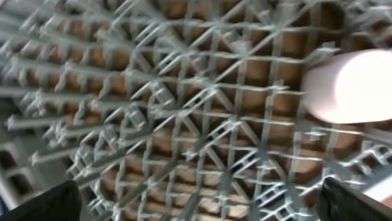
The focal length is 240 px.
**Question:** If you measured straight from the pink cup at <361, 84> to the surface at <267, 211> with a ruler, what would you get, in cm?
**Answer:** Straight line: 19.1 cm.

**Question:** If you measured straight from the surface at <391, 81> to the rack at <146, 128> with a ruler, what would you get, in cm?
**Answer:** Straight line: 26.6 cm.

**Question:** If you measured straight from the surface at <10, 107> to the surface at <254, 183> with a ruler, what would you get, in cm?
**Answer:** Straight line: 37.4 cm.

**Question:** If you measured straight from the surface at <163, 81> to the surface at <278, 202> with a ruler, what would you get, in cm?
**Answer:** Straight line: 21.5 cm.

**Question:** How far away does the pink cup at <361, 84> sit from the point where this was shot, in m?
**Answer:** 0.189 m from the camera.

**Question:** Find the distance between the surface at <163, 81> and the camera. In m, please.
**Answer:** The depth is 0.325 m.

